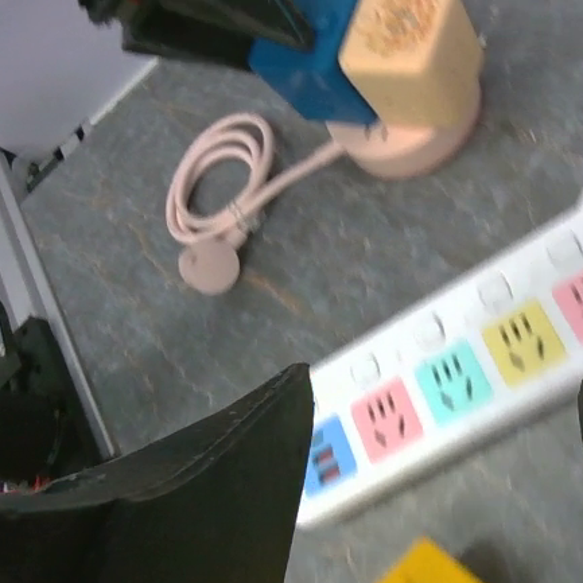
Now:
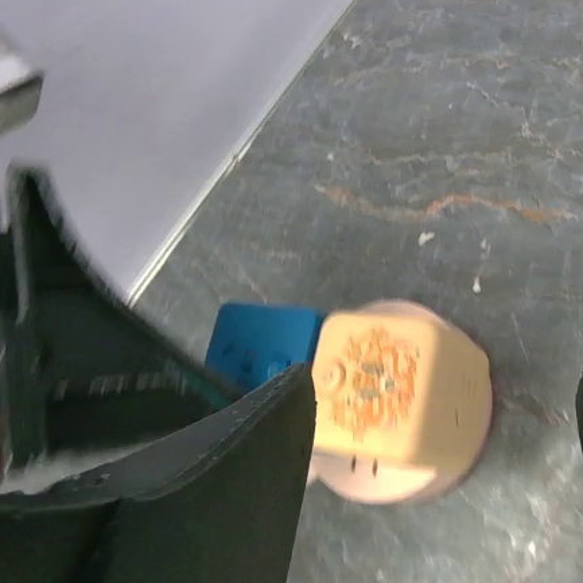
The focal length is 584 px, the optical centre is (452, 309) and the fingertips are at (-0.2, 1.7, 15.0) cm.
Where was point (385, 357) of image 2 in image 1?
[411, 4]
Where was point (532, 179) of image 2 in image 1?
out of view
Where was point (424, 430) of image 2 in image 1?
[435, 56]
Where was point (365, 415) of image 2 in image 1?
[393, 43]
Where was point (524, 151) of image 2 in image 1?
out of view
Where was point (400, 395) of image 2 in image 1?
[422, 29]
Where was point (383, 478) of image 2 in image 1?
[392, 139]
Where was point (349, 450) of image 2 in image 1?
[368, 85]
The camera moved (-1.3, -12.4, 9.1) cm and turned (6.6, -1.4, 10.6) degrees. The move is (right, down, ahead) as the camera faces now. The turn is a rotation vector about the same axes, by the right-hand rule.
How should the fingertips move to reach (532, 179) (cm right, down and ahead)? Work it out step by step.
In image 1: out of view, so can't triangulate
Estimated depth ≈ 32.3 cm
Right of the camera = (x − centre x) × depth ÷ focal length = (532 − 452) × 32.3 ÷ 584 = 4.4 cm
Down from the camera = (y − centre y) × depth ÷ focal length = (179 − 309) × 32.3 ÷ 584 = -7.2 cm
Offset = (right, down, depth) − fingertips = (4.4, -7.2, 32.3) − (-0.2, 1.7, 15.0) = (4.6, -8.9, 17.3) cm
Would the fingertips close on that exact spot? no
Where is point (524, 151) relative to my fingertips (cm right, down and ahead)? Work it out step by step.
In image 1: out of view, so can't triangulate
Estimated depth ≈ 33.0 cm
Right of the camera = (x − centre x) × depth ÷ focal length = (524 − 452) × 33.0 ÷ 584 = 4.1 cm
Down from the camera = (y − centre y) × depth ÷ focal length = (151 − 309) × 33.0 ÷ 584 = -8.9 cm
Offset = (right, down, depth) − fingertips = (4.1, -8.9, 33.0) − (-0.2, 1.7, 15.0) = (4.3, -10.6, 18.0) cm
Would the fingertips close on that exact spot? no
